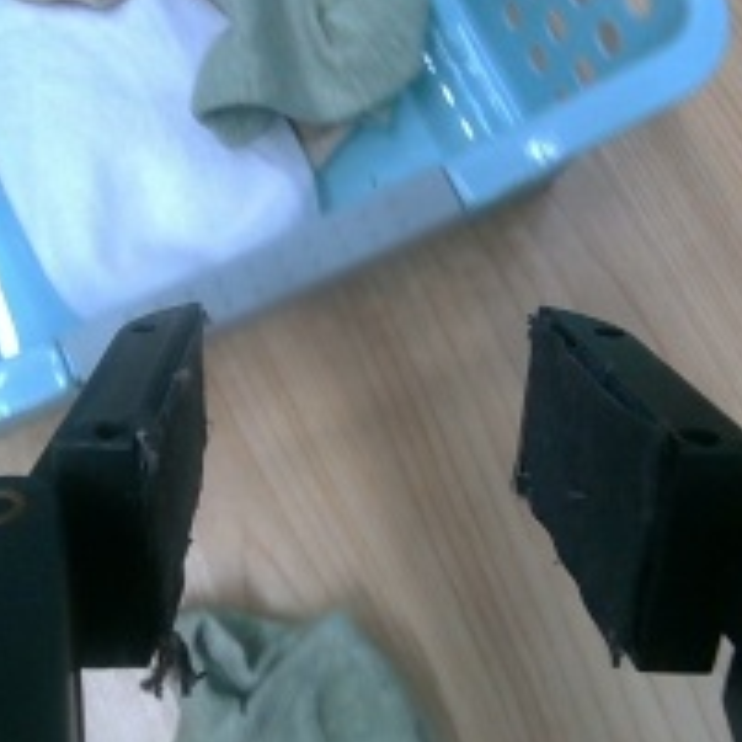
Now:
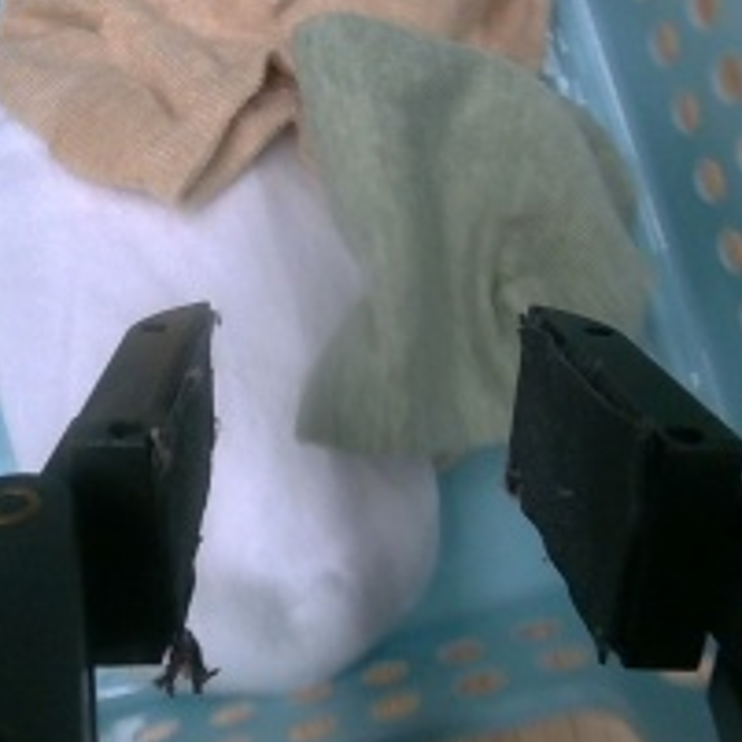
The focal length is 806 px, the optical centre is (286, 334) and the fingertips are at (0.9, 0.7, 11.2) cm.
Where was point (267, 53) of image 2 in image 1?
out of view
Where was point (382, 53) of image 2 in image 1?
out of view
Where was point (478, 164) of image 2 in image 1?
out of view
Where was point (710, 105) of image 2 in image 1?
out of view
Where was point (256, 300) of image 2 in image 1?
[161, 63]
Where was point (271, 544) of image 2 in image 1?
[195, 220]
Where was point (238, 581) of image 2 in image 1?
[175, 248]
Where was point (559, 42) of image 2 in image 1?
out of view
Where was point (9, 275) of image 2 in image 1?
out of view
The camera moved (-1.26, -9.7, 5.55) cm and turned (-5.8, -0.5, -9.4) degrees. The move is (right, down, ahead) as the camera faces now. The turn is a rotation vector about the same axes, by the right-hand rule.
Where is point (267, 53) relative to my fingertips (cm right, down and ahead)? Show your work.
Same point in image 1: out of view, so can't triangulate
Depth: about 16.1 cm
Right of the camera = (x - centre x) * depth / focal length = (267 - 286) * 16.1 / 806 = -0.4 cm
Down from the camera = (y - centre y) * depth / focal length = (53 - 334) * 16.1 / 806 = -5.6 cm
Offset = (right, down, depth) - fingertips = (-0.4, -5.6, 16.1) - (0.9, 0.7, 11.2) = (-1.3, -6.3, 4.9) cm
Between the fingers? no
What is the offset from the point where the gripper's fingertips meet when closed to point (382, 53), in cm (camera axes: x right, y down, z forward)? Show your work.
Same point in image 1: out of view, so can't triangulate
Depth: about 14.0 cm
Right of the camera = (x - centre x) * depth / focal length = (382 - 286) * 14.0 / 806 = 1.7 cm
Down from the camera = (y - centre y) * depth / focal length = (53 - 334) * 14.0 / 806 = -4.9 cm
Offset = (right, down, depth) - fingertips = (1.7, -4.9, 14.0) - (0.9, 0.7, 11.2) = (0.8, -5.6, 2.8) cm
Between the fingers? no
